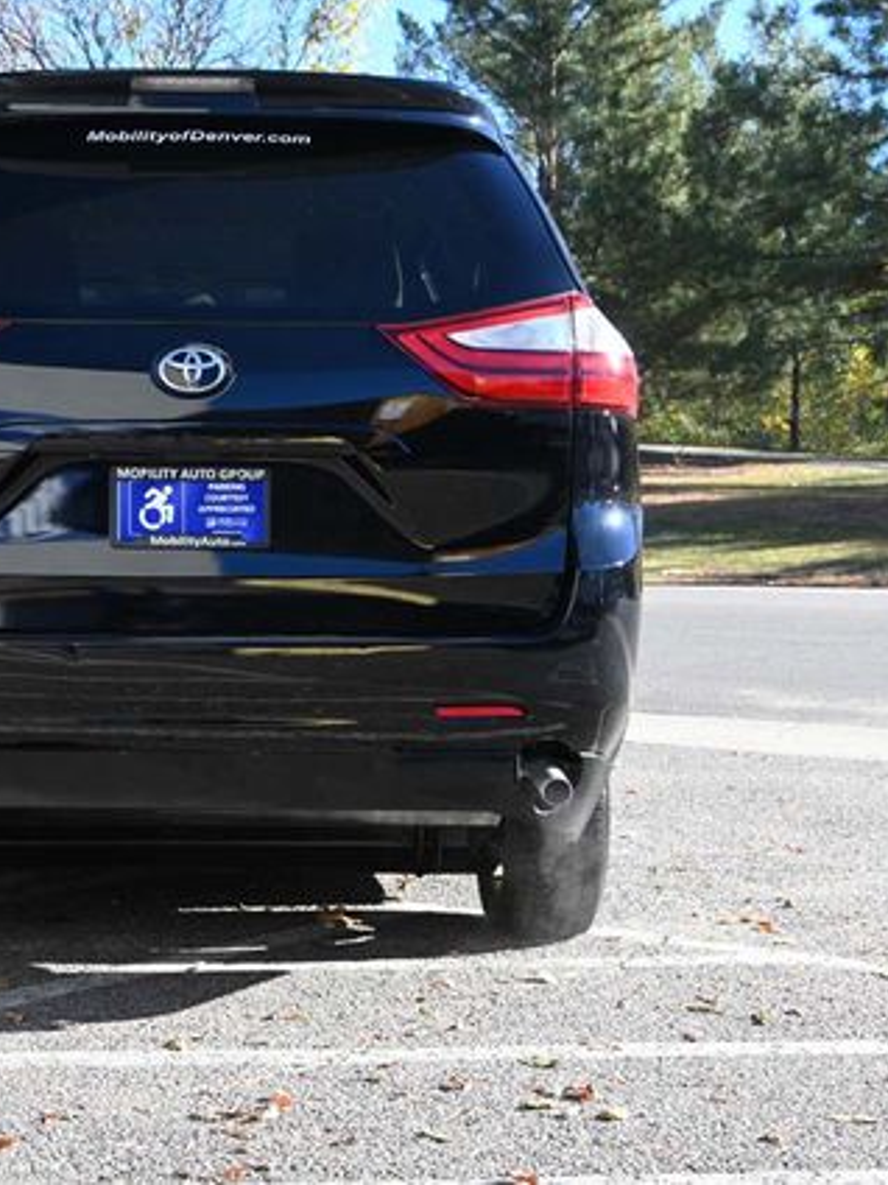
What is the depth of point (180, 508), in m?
4.160
